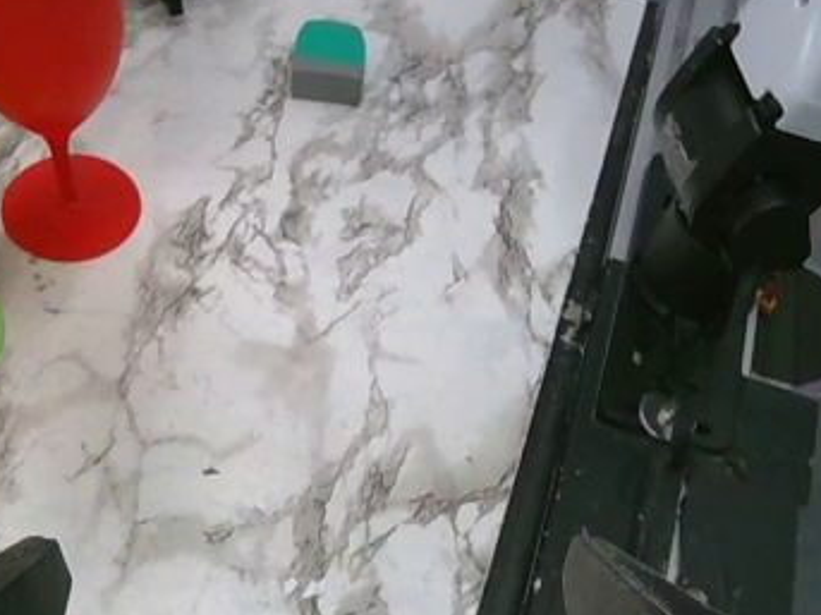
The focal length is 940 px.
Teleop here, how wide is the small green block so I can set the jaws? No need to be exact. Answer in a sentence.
The real-world width of the small green block is close to 4 centimeters.
